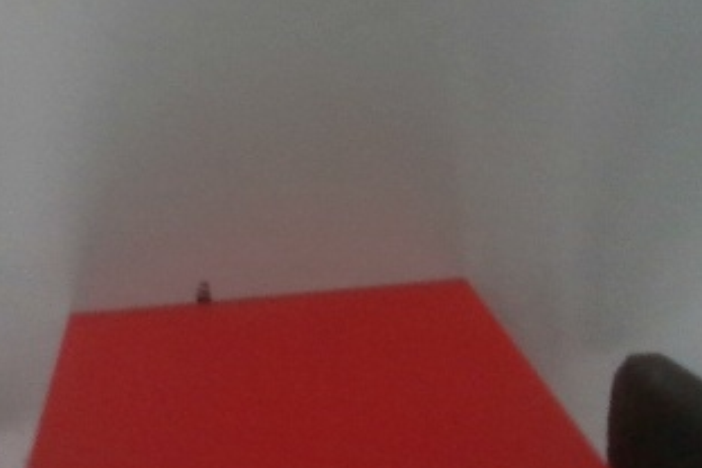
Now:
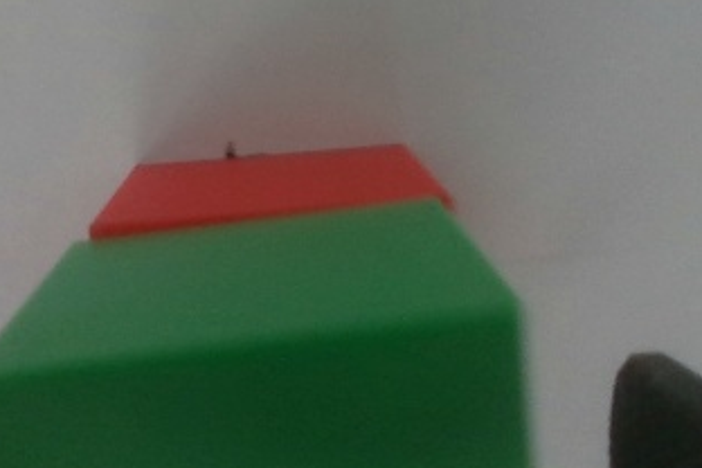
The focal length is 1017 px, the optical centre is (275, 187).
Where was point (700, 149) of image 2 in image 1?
out of view
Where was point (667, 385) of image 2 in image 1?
on the gripper
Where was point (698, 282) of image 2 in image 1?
out of view
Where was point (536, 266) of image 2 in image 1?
hidden
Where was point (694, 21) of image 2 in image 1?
out of view
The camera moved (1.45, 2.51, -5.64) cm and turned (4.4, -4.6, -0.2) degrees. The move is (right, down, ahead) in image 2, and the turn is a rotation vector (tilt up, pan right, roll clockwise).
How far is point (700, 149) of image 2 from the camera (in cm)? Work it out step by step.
In image 1: out of view, so can't triangulate
Depth by eye ≈ 18.8 cm
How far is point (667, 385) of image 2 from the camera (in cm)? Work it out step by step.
In image 1: it moves with the camera, so can't triangulate
Depth by eye ≈ 10.6 cm
